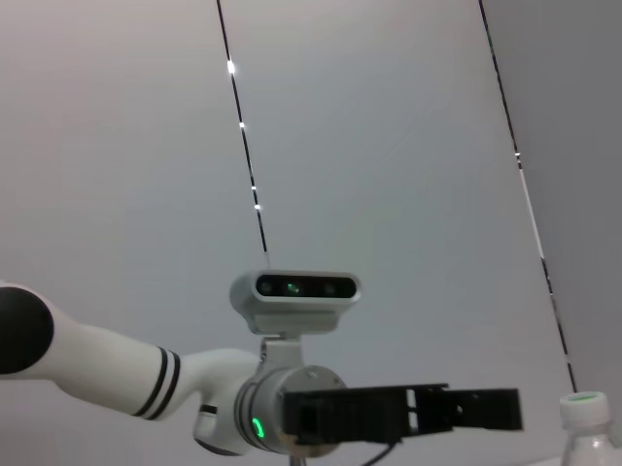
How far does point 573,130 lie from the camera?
0.77 metres

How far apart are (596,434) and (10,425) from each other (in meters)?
0.68

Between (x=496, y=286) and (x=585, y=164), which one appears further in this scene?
(x=496, y=286)

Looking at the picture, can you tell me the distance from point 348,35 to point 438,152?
0.734 ft

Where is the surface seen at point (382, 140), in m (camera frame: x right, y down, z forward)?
(0.097, -0.141, 0.879)

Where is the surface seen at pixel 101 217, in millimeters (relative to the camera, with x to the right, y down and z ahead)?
(-293, -22, 804)

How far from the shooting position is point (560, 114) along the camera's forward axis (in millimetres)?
789

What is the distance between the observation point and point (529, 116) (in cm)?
85.6

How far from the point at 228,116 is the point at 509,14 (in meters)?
0.43

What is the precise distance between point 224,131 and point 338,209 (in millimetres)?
200

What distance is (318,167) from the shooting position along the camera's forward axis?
2.827 ft

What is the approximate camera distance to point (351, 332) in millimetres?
838

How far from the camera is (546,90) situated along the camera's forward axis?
0.81 m

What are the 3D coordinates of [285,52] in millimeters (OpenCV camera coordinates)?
(-48, -270, 877)

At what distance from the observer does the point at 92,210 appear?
0.80 meters

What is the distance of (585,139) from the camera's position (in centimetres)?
75.0

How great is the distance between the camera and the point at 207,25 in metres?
0.86

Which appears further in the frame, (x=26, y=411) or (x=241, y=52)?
(x=241, y=52)

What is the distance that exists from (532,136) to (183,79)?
50.9 centimetres

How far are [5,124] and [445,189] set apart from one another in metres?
0.62
